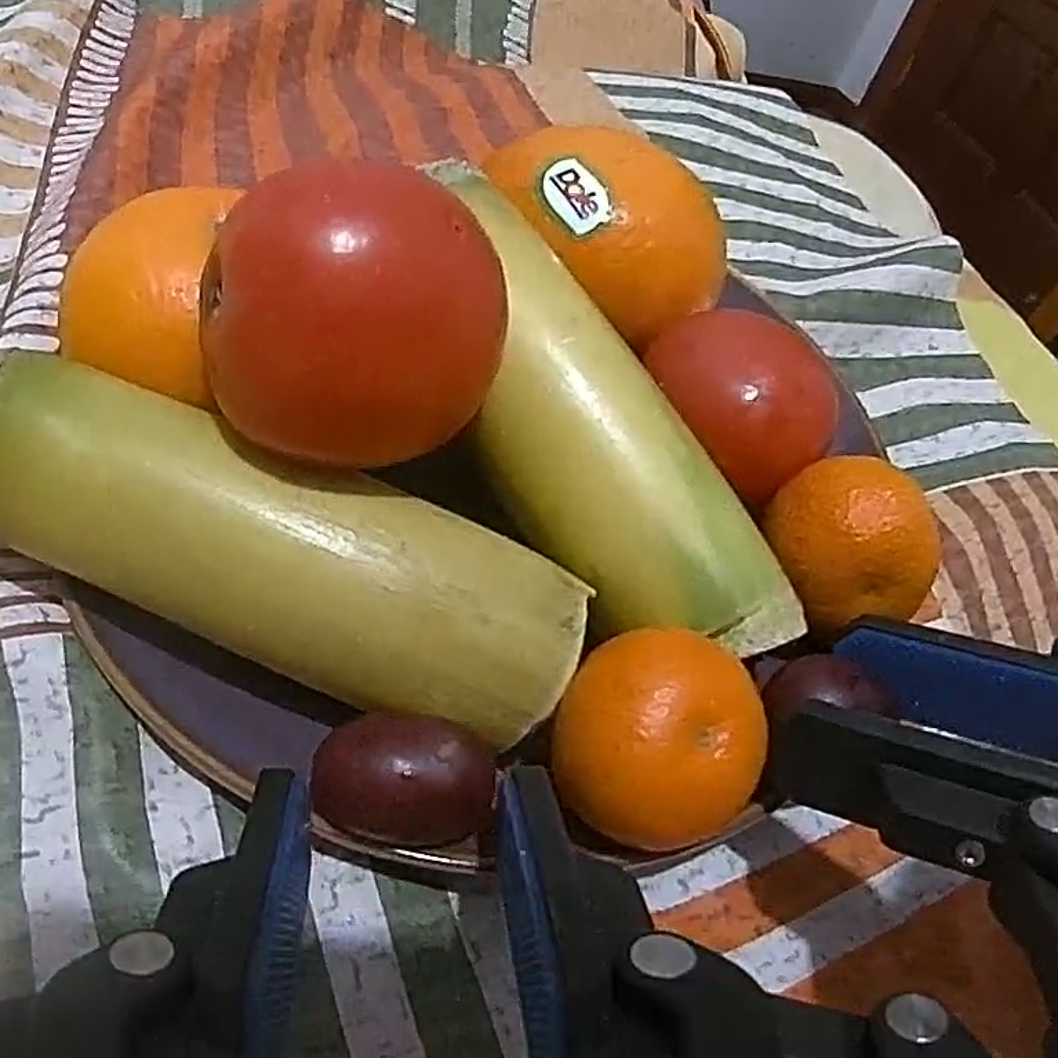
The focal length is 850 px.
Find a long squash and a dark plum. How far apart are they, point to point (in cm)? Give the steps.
Long squash: pixel (260, 546), depth: about 12.5 cm
Dark plum: pixel (404, 781), depth: about 11.9 cm
Gap across the image: about 4.0 cm
Depth gap = 12.5 - 11.9 = 0.6 cm
Straight-line distance = sqrt(gap across the image^2 + depth gap^2) = sqrt(4.0^2 + 0.6^2) = 4.0 cm
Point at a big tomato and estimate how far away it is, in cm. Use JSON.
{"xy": [352, 312], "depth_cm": 10.8}
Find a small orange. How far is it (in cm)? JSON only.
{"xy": [660, 740], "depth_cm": 11.4}
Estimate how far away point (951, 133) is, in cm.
150.9
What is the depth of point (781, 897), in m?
0.14
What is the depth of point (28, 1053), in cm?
6.0
